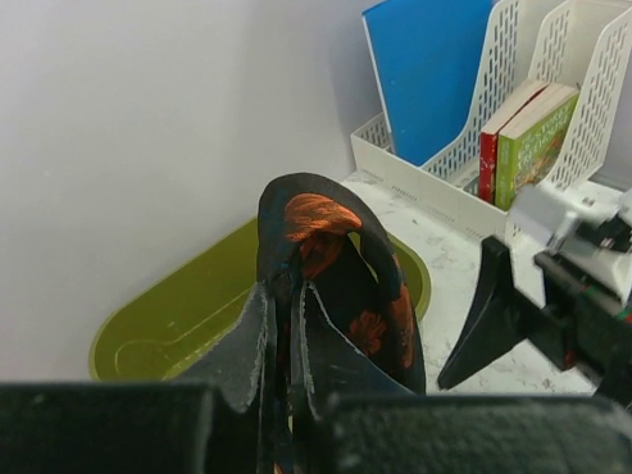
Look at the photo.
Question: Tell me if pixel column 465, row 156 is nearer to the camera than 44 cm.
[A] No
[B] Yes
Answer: A

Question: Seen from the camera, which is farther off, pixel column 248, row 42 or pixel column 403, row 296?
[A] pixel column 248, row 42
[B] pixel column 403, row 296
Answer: A

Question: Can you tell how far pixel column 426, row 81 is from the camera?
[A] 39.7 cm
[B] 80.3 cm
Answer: B

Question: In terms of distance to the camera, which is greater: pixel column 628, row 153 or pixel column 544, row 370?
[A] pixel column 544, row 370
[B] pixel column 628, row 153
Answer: B

